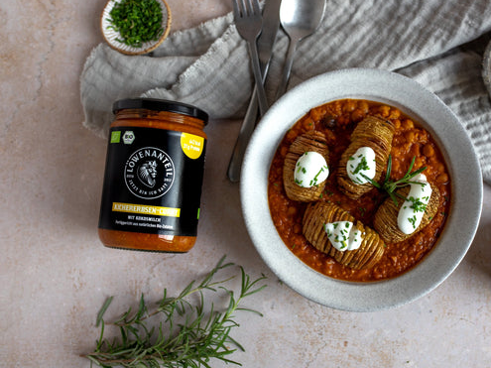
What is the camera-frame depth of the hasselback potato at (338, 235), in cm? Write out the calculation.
Opposite edges: (304, 213), (380, 260)
True size parallel to the image plane ≈ 7.9 cm
Size in the image = √((380 - 304)² + (260 - 213)²) = 89 px
Focal length ≈ 730 px
Depth = focal length · true size / size in the image = 730 · 7.9 / 89 = 64.8 cm
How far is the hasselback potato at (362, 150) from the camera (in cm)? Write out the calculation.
Opposite edges: (383, 117), (348, 197)
True size parallel to the image plane ≈ 7.6 cm
Size in the image = √((383 - 348)² + (197 - 117)²) = 87 px
Depth = focal length · true size / size in the image = 730 · 7.6 / 87 = 63.8 cm
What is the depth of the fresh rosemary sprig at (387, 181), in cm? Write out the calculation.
Opposite edges: (376, 188), (415, 156)
True size parallel to the image plane ≈ 4.4 cm
Size in the image = √((415 - 376)² + (188 - 156)²) = 50 px
Depth = focal length · true size / size in the image = 730 · 4.4 / 50 = 64.2 cm
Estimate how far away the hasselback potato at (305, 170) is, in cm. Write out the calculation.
Opposite edges: (306, 132), (306, 202)
True size parallel to the image plane ≈ 6.2 cm
Size in the image = 202 - 132 = 70 px
Depth = focal length · true size / size in the image = 730 · 6.2 / 70 = 64.7 cm
